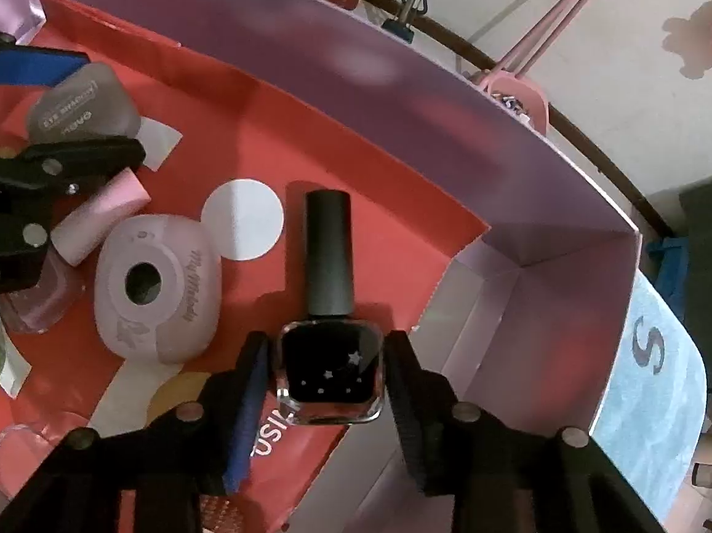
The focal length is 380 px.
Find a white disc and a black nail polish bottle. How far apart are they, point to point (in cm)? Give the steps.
White disc: at (245, 220), depth ≈ 13.9 cm
Black nail polish bottle: at (329, 367), depth ≈ 11.1 cm
Offset across the image ≈ 5.6 cm
Depth offset = 13.9 − 11.1 = 2.8 cm
Distance = √(offset across the image² + depth offset²) = √(5.6² + 2.8²) = 6.3 cm
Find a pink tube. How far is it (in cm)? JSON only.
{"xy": [103, 214], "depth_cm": 12.0}
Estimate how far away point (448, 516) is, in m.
0.095
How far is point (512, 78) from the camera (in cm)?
96.7
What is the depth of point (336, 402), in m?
0.109
